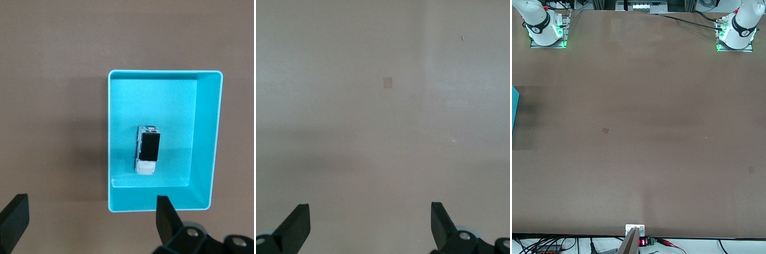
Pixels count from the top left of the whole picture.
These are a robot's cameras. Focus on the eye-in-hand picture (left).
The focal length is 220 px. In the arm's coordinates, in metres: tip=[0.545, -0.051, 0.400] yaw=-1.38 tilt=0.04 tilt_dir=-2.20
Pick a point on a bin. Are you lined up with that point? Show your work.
Bin: pixel (207, 133)
Going straight down, the gripper lands at: (98, 122)
Offset right in the image: about 0.255 m
Offset up in the image: about -0.021 m
Image right, in the arm's axes = (cos(yaw), sin(yaw)) = (cos(-1.38), sin(-1.38)) = (0.190, -0.982)
Image up, in the arm's axes = (-sin(yaw), cos(yaw)) = (0.982, 0.190)
Move = offset right * image right + offset up * image up = 0.255 * (0.190, -0.982) + (-0.021) * (0.982, 0.190) = (0.028, -0.254) m
Target = tip + move = (0.545, -0.051) + (0.028, -0.254) = (0.573, -0.305) m
Length of the move = sqrt(0.028^2 + (-0.254)^2) = 0.256 m
Lined up (within 0.02 m)? 0.256 >= 0.02, so no
